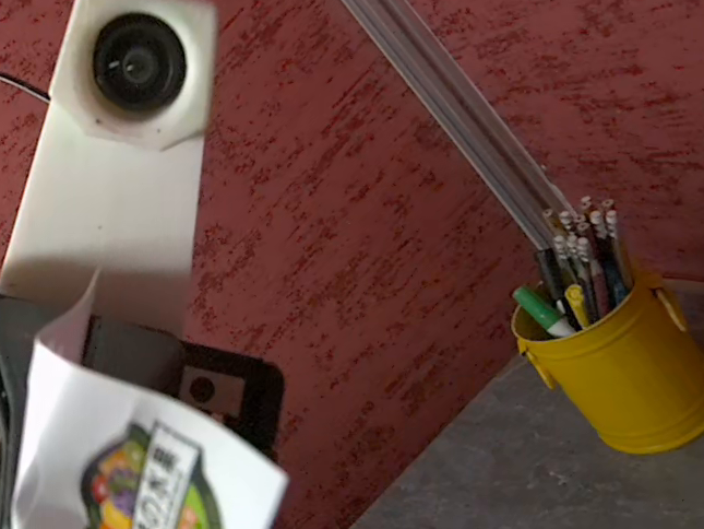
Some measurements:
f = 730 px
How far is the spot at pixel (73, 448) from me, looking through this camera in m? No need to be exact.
0.08 m
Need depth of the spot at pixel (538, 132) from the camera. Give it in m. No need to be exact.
0.83 m
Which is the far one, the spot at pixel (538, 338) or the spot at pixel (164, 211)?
The spot at pixel (538, 338)
